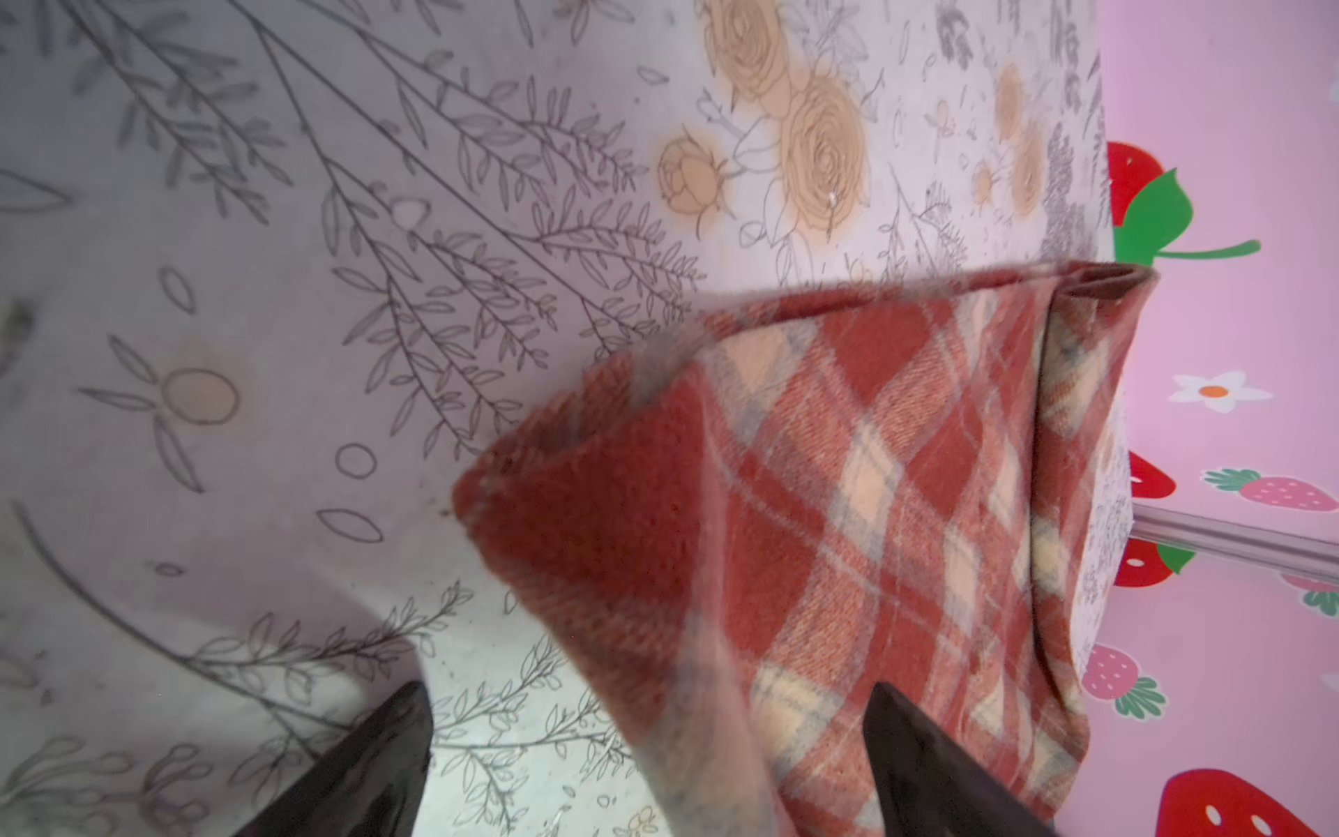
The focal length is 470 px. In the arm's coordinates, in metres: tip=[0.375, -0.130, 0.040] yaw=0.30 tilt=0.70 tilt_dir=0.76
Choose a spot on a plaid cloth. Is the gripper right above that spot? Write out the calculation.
Plaid cloth: pixel (788, 518)
Going straight down, the gripper lands at: (572, 637)
Offset right in the image ≈ 0.072 m
Offset up in the image ≈ 0.016 m
Image right, in the arm's axes = (cos(yaw), sin(yaw)) = (cos(0.30), sin(0.30)) = (0.955, 0.296)
Image up, in the arm's axes = (-sin(yaw), cos(yaw)) = (-0.296, 0.955)
Move = offset right × image right + offset up × image up = 0.072 × (0.955, 0.296) + 0.016 × (-0.296, 0.955) = (0.064, 0.037) m
Goal = tip + move = (0.375, -0.130) + (0.064, 0.037) = (0.439, -0.093) m
Distance to move = √(0.064² + 0.037²) = 0.074 m
Lined up (within 0.02 m)? 0.074 ≥ 0.02, so no
